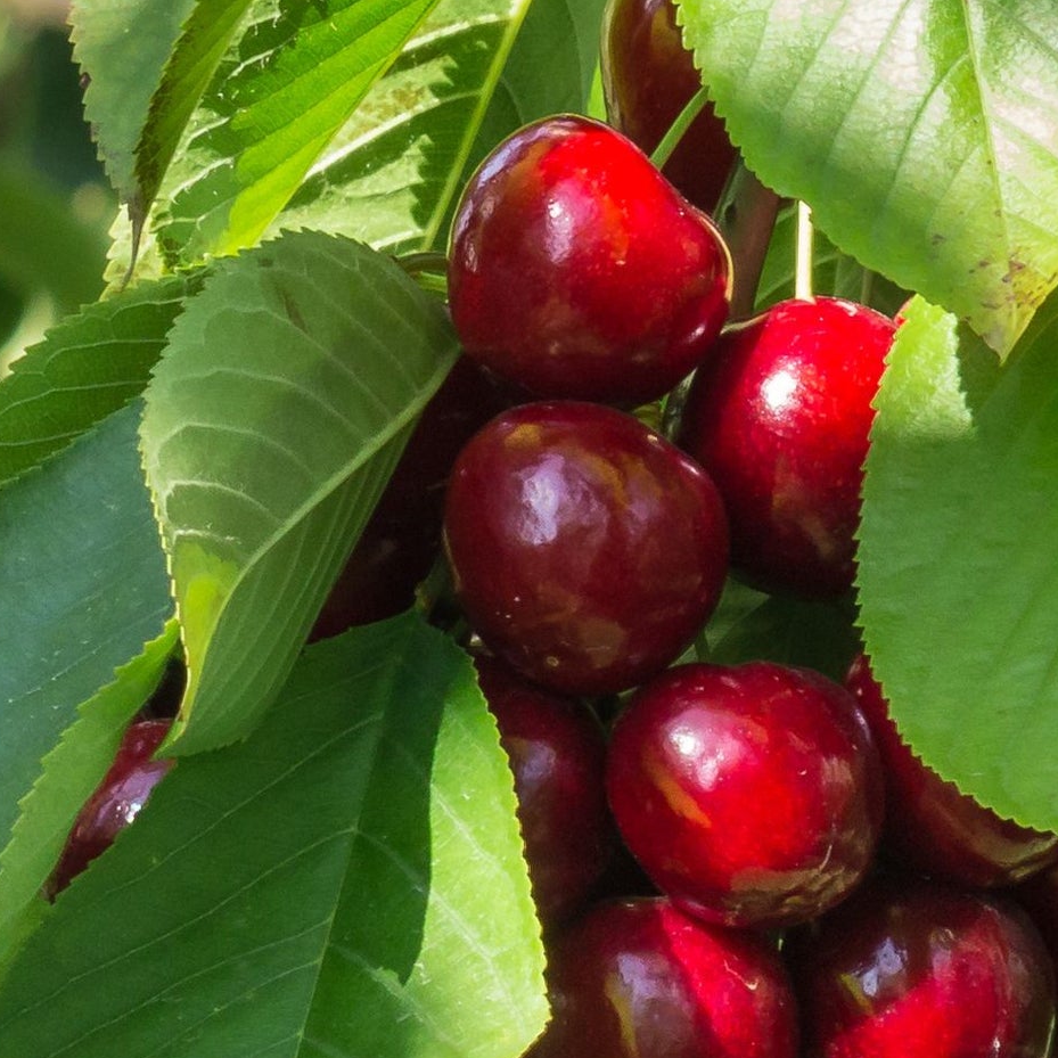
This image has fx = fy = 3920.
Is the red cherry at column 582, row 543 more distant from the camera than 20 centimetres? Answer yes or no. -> yes
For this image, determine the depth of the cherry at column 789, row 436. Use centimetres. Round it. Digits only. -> 33
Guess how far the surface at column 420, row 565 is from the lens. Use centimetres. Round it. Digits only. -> 35
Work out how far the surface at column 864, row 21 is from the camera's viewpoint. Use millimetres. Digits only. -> 318
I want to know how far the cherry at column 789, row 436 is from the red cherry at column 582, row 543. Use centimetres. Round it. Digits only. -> 2
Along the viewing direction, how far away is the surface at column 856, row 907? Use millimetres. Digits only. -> 336
